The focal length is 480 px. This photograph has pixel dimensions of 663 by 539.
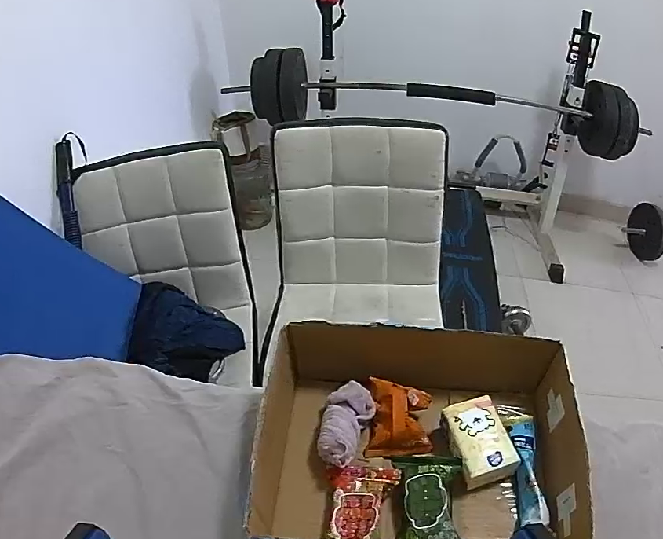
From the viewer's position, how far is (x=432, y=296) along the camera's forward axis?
1.18 metres

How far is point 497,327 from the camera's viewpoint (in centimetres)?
148.6

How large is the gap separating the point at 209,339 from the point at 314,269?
0.32 metres

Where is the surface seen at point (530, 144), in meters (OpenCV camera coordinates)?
(0.898, -0.613, 2.042)

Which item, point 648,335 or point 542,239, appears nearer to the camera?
point 648,335

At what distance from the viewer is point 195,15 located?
64.79 inches

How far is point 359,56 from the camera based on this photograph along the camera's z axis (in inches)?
75.42

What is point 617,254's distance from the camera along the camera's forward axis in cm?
205.5

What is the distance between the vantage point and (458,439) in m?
0.49

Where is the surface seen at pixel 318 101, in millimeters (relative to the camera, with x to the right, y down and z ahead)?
(-42, -672, 1837)

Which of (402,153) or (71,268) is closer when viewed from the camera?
(71,268)

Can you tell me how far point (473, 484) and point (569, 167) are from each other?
209.1cm

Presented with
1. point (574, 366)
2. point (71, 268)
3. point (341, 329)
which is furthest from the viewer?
point (574, 366)

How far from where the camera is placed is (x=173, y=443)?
21.18 inches

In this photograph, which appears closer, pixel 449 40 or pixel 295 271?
pixel 295 271

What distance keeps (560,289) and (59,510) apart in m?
1.88

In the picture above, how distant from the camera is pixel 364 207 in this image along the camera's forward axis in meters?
1.11

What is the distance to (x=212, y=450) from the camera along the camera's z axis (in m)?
0.53

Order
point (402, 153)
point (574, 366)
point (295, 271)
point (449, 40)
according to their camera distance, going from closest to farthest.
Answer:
point (402, 153) < point (295, 271) < point (574, 366) < point (449, 40)

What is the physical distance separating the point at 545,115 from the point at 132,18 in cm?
167.2

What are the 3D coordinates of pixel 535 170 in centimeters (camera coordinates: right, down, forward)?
(94.8, -50.7, 210.6)

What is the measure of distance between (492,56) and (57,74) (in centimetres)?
163.2

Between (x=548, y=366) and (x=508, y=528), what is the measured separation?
0.655 ft
